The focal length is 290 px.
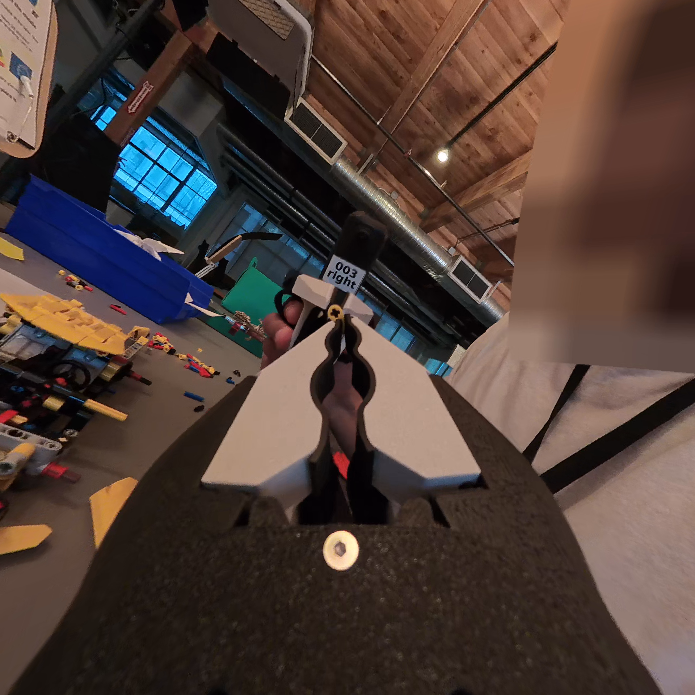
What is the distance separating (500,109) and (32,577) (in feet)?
11.961

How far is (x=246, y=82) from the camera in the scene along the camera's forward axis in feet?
2.582

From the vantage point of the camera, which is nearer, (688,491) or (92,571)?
(92,571)

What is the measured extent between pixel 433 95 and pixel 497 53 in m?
0.708

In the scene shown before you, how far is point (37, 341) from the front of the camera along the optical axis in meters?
0.206

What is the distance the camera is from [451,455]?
7.0 cm

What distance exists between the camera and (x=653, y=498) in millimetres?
189

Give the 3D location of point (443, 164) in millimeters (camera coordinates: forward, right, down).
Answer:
(3537, 1170, -2219)

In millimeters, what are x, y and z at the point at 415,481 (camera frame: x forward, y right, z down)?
(65, 15, 30)

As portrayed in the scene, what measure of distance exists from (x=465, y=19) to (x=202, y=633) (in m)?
2.930

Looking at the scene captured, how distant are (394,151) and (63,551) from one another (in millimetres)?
4605

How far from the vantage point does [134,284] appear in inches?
20.61

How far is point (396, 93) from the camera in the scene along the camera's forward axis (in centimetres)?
310.1

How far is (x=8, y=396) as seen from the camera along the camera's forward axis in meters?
0.156

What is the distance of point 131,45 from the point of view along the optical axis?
4.332 meters

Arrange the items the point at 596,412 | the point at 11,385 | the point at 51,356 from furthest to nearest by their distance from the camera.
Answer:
1. the point at 596,412
2. the point at 51,356
3. the point at 11,385

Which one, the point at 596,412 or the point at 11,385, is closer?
the point at 11,385
